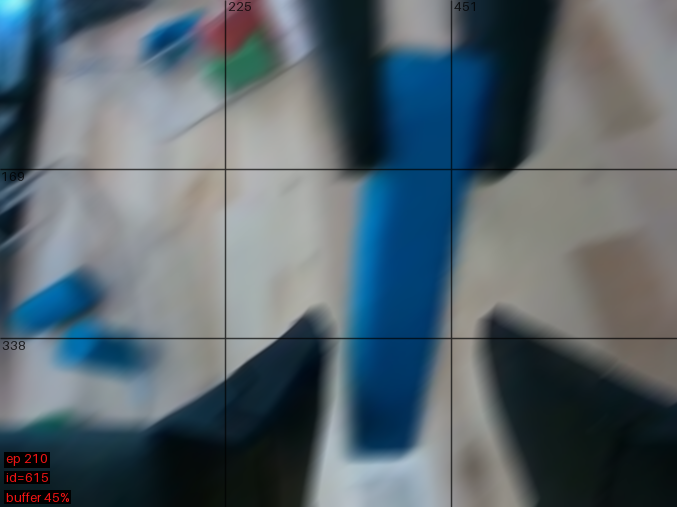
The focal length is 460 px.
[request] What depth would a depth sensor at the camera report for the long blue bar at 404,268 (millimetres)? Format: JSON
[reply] {"result_mm": 75}
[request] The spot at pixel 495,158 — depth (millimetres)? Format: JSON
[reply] {"result_mm": 68}
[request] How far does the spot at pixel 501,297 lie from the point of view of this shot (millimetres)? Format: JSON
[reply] {"result_mm": 298}
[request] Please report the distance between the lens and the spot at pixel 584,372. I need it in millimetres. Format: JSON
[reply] {"result_mm": 72}
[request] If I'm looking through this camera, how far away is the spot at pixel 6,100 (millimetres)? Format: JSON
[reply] {"result_mm": 534}
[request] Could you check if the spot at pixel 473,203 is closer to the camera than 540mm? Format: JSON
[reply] {"result": true}
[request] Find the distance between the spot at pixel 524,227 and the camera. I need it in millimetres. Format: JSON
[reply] {"result_mm": 310}
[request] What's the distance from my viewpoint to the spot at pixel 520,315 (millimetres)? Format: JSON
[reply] {"result_mm": 290}
